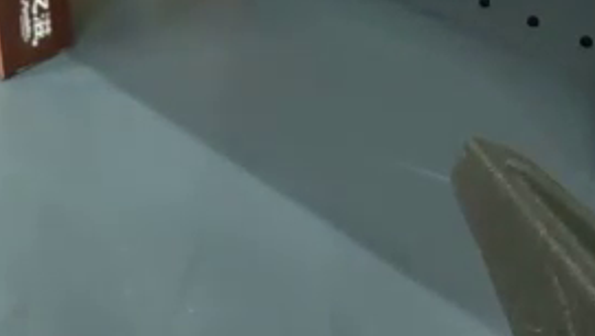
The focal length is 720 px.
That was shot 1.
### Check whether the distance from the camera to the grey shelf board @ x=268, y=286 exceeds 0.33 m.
No.

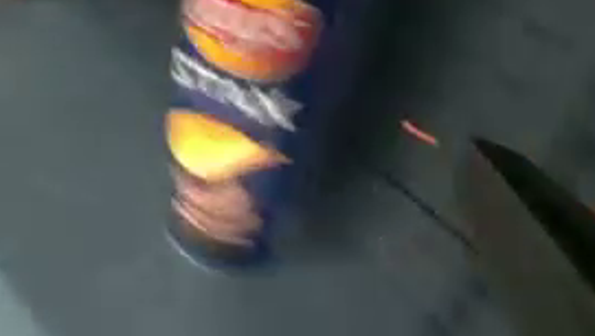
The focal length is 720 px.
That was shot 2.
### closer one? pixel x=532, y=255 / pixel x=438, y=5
Of pixel x=532, y=255 and pixel x=438, y=5, nearest the camera position is pixel x=532, y=255.

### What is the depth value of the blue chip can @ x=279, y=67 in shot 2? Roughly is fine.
The blue chip can @ x=279, y=67 in shot 2 sits 0.28 m from the camera.

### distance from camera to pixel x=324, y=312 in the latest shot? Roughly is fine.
Pixel x=324, y=312 in the latest shot lies at roughly 0.38 m from the camera.

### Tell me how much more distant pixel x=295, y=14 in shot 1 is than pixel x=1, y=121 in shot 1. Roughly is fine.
From the viewpoint, pixel x=295, y=14 in shot 1 is farther than pixel x=1, y=121 in shot 1 by approximately 0.10 m.

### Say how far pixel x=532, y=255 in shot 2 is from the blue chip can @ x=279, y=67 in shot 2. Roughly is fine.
Taking depth into account, pixel x=532, y=255 in shot 2 and the blue chip can @ x=279, y=67 in shot 2 are 0.18 m apart.

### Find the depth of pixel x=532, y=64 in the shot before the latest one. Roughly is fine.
In camera coordinates, pixel x=532, y=64 in the shot before the latest one has a depth of 0.39 m.

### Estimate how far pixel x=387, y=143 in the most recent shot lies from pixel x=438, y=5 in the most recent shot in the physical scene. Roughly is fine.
A straight line from pixel x=438, y=5 in the most recent shot to pixel x=387, y=143 in the most recent shot would be 0.07 m long.

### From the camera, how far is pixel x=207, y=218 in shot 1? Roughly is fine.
The distance from the camera to pixel x=207, y=218 in shot 1 is 0.28 m.

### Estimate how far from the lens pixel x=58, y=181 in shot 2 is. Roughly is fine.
In camera coordinates, pixel x=58, y=181 in shot 2 has a depth of 0.40 m.

